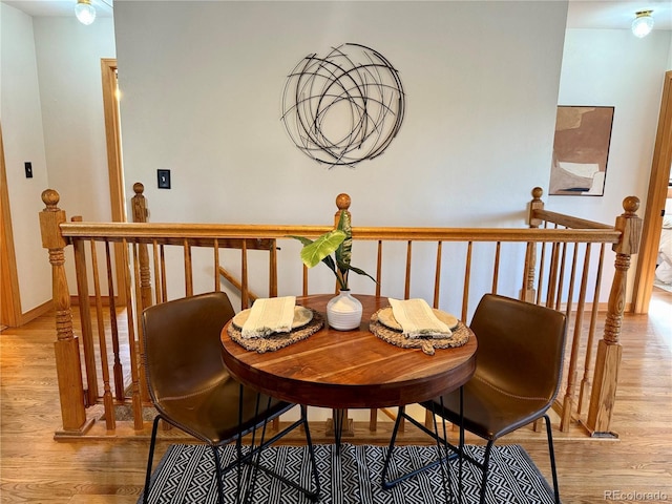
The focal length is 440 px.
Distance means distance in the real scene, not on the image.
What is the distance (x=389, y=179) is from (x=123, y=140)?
1826mm

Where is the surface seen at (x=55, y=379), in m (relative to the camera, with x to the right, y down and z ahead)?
(-1.79, 0.81, 2.82)

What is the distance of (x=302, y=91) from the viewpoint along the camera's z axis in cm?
297

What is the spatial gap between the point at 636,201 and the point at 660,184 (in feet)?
9.11

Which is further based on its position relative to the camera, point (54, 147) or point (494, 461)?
point (54, 147)

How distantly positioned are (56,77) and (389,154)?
3.12 meters

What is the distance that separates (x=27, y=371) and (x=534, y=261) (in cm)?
350

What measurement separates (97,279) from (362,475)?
4.94 feet

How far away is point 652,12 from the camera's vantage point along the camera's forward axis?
342 centimetres

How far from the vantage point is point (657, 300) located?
4.83m

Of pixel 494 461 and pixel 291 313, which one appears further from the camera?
pixel 494 461

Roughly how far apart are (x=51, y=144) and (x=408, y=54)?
3284mm

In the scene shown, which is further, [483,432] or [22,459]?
[22,459]

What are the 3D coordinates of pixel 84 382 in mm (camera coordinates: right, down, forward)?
(-1625, 845, 2861)

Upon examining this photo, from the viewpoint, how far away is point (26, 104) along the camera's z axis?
3.79 m

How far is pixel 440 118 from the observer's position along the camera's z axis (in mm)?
3018

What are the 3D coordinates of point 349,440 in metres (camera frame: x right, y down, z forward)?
(0.06, 0.91, 2.14)

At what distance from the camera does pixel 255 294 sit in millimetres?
3236

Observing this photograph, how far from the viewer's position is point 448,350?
133 centimetres

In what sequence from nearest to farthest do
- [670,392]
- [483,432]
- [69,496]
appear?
[483,432] → [69,496] → [670,392]

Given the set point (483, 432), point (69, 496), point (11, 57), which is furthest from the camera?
point (11, 57)

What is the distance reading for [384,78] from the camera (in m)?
2.96

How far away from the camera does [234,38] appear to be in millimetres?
2889
